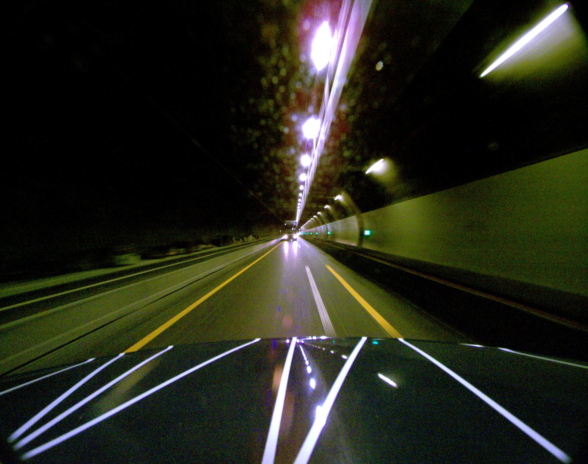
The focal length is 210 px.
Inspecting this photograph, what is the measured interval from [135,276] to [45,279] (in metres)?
3.13

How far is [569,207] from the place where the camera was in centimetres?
451

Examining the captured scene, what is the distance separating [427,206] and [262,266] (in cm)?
817

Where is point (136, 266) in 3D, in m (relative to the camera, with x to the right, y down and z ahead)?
(-9.14, 1.83, 11.88)

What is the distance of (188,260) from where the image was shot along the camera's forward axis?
1417 cm

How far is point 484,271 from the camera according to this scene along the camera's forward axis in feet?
21.2

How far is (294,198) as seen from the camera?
38.0 meters

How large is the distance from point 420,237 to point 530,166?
5276mm

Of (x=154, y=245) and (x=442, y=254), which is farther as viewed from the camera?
(x=154, y=245)

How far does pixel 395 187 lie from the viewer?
10816mm

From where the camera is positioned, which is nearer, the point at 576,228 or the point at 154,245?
the point at 576,228

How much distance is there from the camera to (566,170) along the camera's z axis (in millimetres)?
4430

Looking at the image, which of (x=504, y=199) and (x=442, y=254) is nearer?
(x=504, y=199)

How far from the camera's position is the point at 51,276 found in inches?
321

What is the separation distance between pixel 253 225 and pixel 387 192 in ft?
139

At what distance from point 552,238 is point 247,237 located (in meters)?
39.0

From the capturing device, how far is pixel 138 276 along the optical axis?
29.2 feet

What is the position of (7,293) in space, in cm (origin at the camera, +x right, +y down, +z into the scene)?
(-914, 187, 656)

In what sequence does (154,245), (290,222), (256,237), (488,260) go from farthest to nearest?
(256,237), (290,222), (154,245), (488,260)

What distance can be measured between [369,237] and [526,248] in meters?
11.5

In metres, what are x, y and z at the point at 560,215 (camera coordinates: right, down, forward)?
(6.01, -0.42, 4.68)

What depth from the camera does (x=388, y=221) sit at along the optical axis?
1334 centimetres

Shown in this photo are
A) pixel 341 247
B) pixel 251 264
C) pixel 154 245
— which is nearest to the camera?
pixel 251 264
